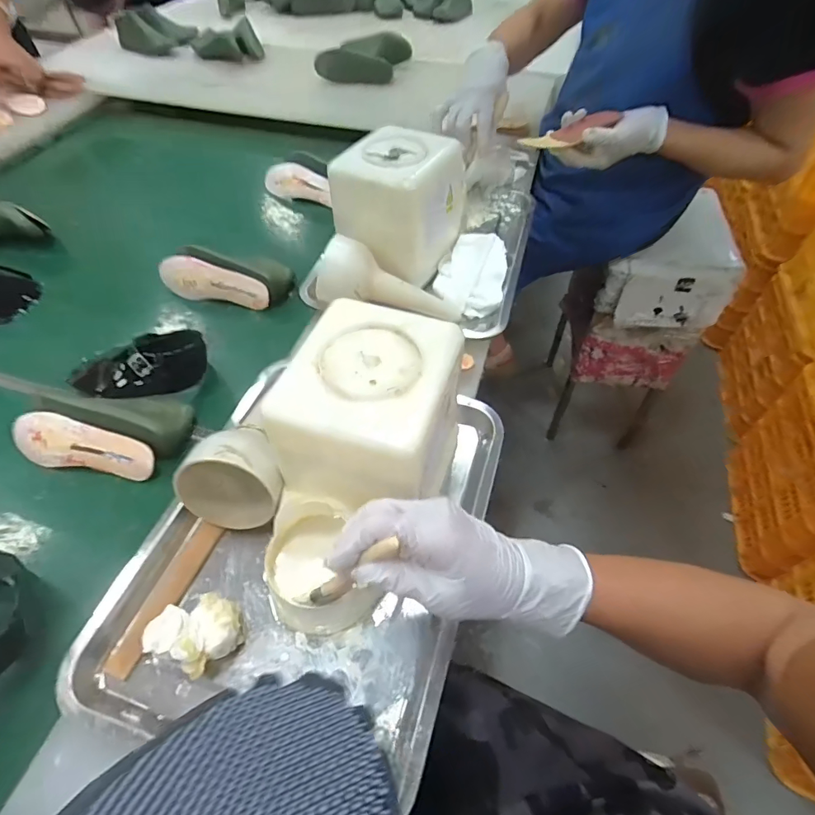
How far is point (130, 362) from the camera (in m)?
0.559
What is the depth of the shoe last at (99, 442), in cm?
56.5
